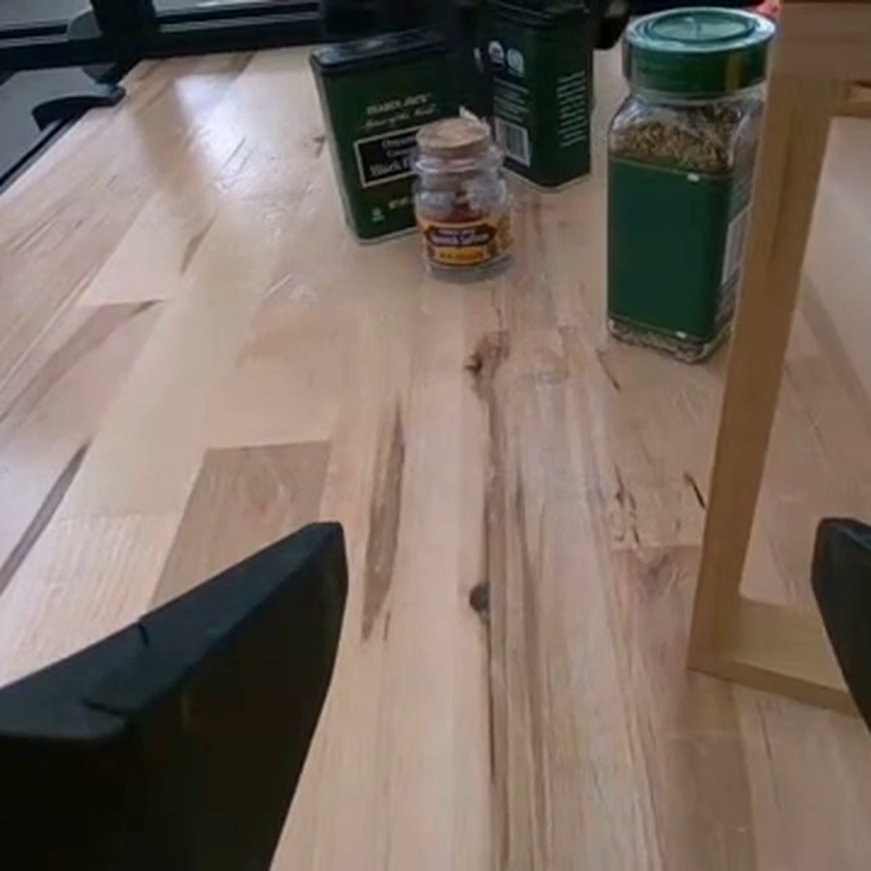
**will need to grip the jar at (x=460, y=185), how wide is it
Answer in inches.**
1.5

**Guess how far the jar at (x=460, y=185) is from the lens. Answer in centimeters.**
31.5

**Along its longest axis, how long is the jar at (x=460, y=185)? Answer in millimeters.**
64

